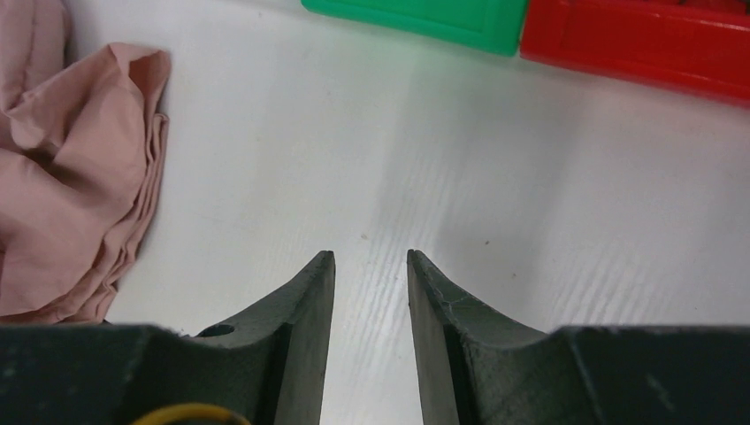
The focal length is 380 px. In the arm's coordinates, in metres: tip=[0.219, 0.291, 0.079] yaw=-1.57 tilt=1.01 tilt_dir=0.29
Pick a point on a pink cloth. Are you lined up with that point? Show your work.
Pink cloth: pixel (81, 123)
Where the gripper would land if it went straight down: (421, 251)
Error right in the picture ~ -0.283 m
Error up in the picture ~ 0.101 m
Picture right, in the arm's axes = (cos(yaw), sin(yaw)) = (cos(-1.57), sin(-1.57)) = (0.001, -1.000)
Picture up, in the arm's axes = (-sin(yaw), cos(yaw)) = (1.000, 0.001)
Move = error right * picture right + error up * picture up = -0.283 * (0.001, -1.000) + 0.101 * (1.000, 0.001) = (0.101, 0.283) m
Goal = tip + move = (0.219, 0.291) + (0.101, 0.283) = (0.320, 0.574) m
Length of the move = sqrt(0.101**2 + 0.283**2) = 0.300 m
Lined up (within 0.02 m)? 0.300 >= 0.02, so no
